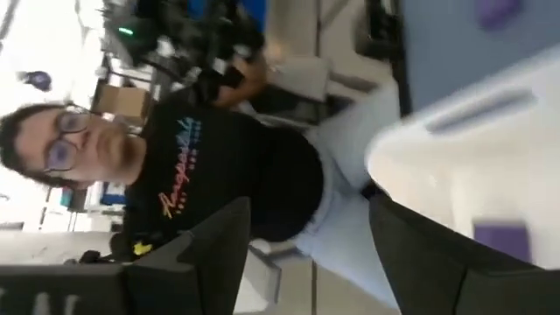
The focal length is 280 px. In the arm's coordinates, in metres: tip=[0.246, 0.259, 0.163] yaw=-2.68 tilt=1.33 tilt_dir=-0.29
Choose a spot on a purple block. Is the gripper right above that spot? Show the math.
Purple block: at (503, 236)
Where the gripper would land: right of the image
Gap right in the image ≈ -0.034 m
Gap up in the image ≈ -0.004 m
Image right, in the arm's axes = (cos(yaw), sin(yaw)) = (cos(-2.68), sin(-2.68)) = (-0.895, -0.445)
Image up, in the arm's axes = (-sin(yaw), cos(yaw)) = (0.445, -0.895)
Move = gap right × image right + gap up × image up = -0.034 × (-0.895, -0.445) + (-0.004) × (0.445, -0.895) = (0.029, 0.019) m
Target = tip + move = (0.246, 0.259) + (0.029, 0.019) = (0.275, 0.278) m
Distance to move = √(0.029² + 0.019²) = 0.035 m
Lined up (within 0.02 m)? 0.035 ≥ 0.02, so no
